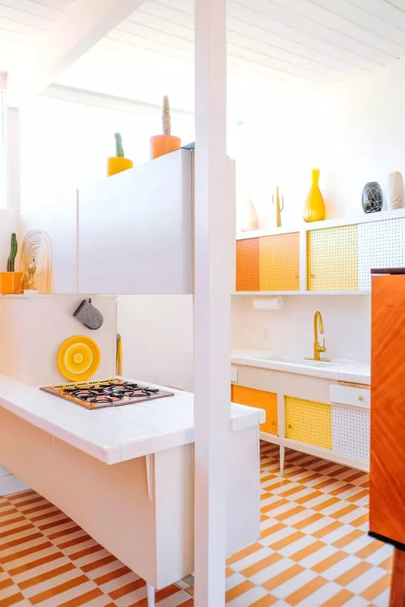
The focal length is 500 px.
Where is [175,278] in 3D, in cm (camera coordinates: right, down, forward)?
(-10, -9, 189)

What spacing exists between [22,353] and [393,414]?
84.5 inches

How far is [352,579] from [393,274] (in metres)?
1.57

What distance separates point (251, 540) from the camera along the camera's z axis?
2.06 metres

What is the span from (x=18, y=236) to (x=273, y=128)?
7.41ft

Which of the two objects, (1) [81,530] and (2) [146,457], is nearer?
(2) [146,457]

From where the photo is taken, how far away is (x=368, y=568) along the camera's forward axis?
2.27m

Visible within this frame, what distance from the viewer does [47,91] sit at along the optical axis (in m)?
3.45

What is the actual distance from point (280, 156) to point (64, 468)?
2959mm

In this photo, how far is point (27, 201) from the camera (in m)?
3.24

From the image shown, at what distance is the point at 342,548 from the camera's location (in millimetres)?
2451

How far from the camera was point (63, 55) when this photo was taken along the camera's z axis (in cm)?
267

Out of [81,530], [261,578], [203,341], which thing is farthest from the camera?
[81,530]

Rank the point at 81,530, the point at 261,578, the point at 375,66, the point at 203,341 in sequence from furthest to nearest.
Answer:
the point at 375,66 > the point at 81,530 > the point at 261,578 > the point at 203,341

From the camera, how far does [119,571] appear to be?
228cm

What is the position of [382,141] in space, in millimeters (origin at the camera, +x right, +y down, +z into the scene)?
(1229, -1110, 3416)

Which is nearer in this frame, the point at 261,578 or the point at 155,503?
the point at 155,503

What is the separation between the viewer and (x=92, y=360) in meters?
2.96

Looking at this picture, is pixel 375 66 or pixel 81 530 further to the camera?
pixel 375 66

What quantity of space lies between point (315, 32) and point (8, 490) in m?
3.37

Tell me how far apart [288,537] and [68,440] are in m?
1.35

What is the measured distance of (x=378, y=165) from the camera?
344cm

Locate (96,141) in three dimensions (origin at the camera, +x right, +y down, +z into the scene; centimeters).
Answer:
(-77, -117, 363)
